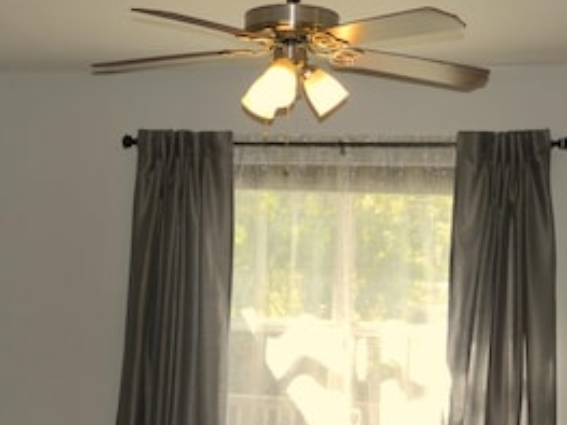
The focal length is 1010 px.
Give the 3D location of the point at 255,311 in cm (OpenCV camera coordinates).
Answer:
(-13, 44, 446)

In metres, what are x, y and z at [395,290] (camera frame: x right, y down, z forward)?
(0.48, 0.34, 4.37)

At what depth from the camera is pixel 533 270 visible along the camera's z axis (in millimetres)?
4225

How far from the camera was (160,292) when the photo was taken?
442cm

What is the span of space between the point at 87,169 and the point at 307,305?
1.21 metres

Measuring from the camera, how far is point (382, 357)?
4.36m

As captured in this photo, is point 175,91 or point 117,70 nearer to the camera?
point 117,70

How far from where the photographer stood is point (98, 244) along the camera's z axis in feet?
15.2

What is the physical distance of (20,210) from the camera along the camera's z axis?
4707 millimetres

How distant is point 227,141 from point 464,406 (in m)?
1.52

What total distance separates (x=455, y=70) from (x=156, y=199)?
1.94m

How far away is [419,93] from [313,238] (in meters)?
0.77

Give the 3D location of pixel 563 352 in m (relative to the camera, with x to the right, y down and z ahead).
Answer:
(1.16, 0.59, 4.29)

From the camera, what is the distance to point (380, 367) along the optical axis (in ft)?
14.3

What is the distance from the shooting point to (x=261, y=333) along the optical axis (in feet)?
14.6

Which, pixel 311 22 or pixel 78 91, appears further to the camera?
pixel 78 91

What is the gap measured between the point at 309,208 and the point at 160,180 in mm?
672

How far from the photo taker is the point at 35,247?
4.68 meters

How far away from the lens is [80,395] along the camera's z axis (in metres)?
4.59

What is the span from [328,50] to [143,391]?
2.15m
